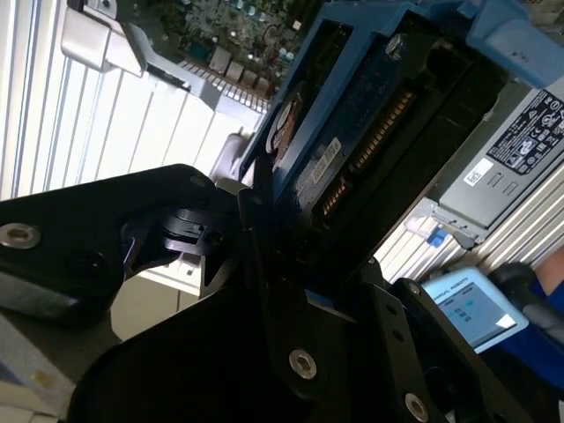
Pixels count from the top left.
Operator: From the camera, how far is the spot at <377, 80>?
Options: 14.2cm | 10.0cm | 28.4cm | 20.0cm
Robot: 10.0cm
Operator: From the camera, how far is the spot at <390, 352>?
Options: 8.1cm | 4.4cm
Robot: 8.1cm
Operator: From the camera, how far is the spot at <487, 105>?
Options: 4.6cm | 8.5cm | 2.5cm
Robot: 8.5cm
